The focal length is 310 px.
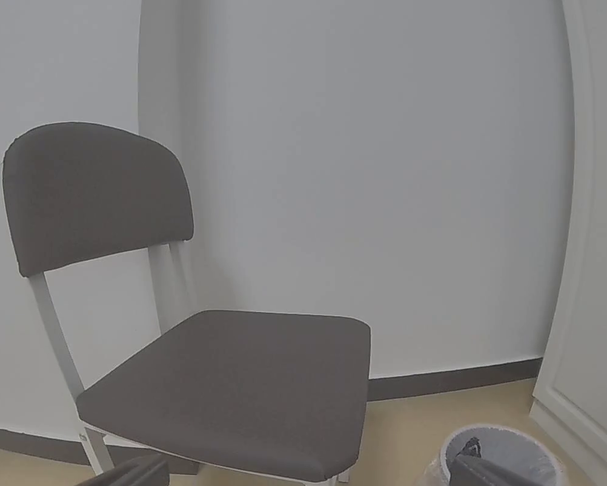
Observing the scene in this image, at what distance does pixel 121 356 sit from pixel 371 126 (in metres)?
0.856

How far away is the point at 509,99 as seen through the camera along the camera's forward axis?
86.1cm

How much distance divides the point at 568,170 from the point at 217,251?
3.958 ft

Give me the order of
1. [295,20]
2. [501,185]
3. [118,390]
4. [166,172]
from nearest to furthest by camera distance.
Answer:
1. [118,390]
2. [166,172]
3. [295,20]
4. [501,185]

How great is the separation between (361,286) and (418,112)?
1.761 feet

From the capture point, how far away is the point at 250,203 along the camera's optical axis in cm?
86.7

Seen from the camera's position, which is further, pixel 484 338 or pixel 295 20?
pixel 484 338

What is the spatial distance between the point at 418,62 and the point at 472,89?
7.21 inches

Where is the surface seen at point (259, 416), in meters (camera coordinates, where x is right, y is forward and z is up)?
(-0.049, 0.306, -0.188)

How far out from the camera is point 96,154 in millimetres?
418

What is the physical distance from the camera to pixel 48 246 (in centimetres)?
33.0

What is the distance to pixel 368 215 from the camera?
89.1 centimetres

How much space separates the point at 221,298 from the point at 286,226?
0.282 meters

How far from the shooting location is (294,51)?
32.11 inches

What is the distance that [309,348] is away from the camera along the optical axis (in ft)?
1.539

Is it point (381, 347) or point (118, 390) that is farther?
point (381, 347)

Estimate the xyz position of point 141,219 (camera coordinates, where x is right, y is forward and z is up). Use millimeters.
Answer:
(-275, 506, 47)

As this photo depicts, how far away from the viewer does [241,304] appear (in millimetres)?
903

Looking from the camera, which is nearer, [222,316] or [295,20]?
[222,316]

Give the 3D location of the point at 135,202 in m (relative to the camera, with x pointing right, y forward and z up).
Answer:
(-0.280, 0.494, 0.076)

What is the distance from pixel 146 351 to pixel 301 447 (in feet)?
1.086

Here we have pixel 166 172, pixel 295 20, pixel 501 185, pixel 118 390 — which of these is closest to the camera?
pixel 118 390

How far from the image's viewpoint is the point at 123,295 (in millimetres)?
583
